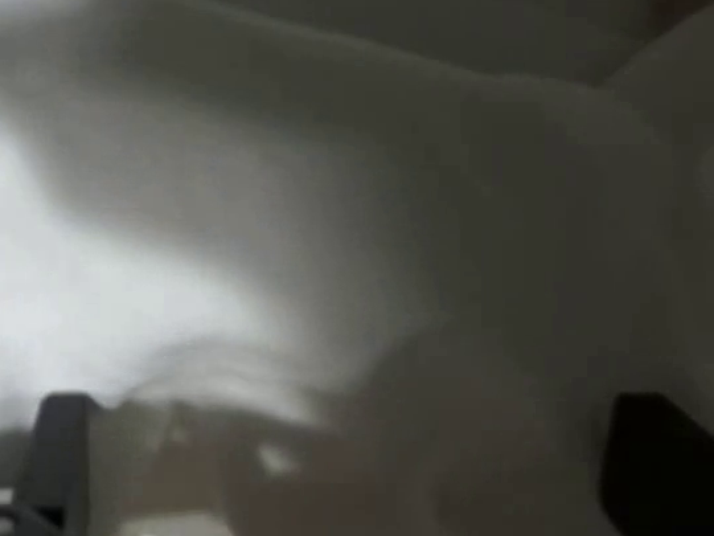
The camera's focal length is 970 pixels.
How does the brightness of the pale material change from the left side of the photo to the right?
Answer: It goes from brightly lit on the left to dark and shadowy on the right.
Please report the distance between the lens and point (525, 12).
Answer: 19.6 cm
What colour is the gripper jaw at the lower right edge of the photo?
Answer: The gripper jaw at the lower right is black.
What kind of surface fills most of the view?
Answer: Soft, rumpled fabric
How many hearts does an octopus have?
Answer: An octopus has three hearts.
